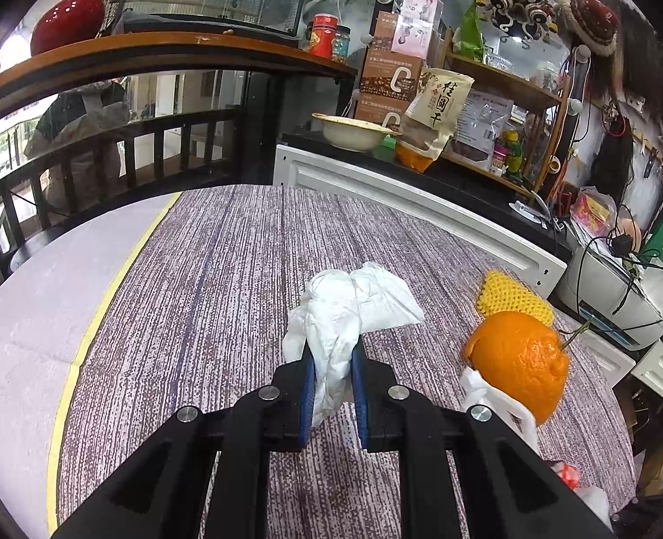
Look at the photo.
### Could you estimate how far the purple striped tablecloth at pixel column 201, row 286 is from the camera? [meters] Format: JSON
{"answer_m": 0.219}

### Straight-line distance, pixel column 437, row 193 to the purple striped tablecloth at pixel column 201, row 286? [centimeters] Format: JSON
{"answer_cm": 50.5}

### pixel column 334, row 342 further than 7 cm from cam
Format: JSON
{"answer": true}

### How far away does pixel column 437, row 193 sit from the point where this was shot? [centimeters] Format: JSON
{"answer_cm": 53.9}

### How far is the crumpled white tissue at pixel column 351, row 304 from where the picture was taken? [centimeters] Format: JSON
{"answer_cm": 11.8}

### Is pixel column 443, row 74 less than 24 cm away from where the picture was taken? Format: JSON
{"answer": false}

